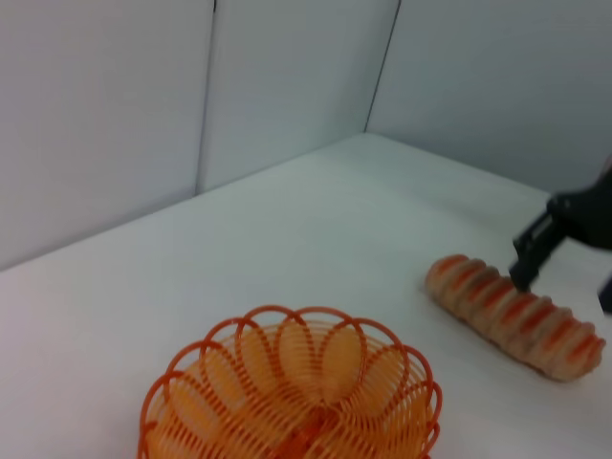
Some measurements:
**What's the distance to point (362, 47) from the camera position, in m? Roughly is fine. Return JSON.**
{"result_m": 0.77}

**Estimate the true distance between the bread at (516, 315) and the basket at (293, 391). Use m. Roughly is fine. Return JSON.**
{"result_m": 0.18}

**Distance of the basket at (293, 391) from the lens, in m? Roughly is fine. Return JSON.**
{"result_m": 0.34}

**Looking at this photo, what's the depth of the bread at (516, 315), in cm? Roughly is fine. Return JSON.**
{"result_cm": 42}

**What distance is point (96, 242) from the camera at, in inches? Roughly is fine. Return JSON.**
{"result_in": 18}

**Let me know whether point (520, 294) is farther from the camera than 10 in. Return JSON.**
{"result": true}

